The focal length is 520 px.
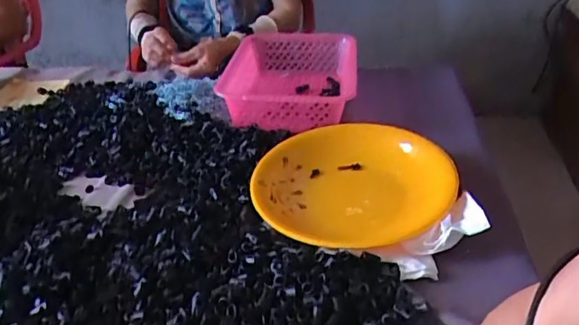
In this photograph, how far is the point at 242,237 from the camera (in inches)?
22.71

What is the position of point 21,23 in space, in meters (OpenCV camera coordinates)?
(-0.678, -0.351, 1.313)

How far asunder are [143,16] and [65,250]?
0.724 meters

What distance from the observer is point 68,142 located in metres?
0.795

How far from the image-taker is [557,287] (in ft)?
1.028

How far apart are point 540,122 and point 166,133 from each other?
4.255 ft

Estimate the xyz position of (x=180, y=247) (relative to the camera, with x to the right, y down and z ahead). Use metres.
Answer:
(-0.116, 0.091, 0.554)

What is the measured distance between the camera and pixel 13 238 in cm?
62.6

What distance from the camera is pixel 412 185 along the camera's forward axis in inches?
25.18

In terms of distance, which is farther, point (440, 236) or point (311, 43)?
point (311, 43)

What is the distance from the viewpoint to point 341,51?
104.3 cm

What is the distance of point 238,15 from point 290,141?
475mm

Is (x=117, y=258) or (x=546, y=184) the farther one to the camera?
(x=546, y=184)

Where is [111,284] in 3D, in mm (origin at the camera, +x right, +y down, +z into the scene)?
(-178, 122, 520)

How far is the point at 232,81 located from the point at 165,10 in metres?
0.307

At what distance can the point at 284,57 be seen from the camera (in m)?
1.052

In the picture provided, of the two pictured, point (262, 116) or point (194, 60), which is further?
point (194, 60)

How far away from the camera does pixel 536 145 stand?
159.1cm

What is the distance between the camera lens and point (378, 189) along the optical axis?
0.665 meters

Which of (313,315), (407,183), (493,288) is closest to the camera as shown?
(313,315)

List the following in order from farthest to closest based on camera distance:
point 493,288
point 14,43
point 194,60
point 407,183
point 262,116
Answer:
point 14,43 → point 194,60 → point 262,116 → point 407,183 → point 493,288

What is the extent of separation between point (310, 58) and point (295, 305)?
655mm

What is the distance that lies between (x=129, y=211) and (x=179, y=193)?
0.069 metres
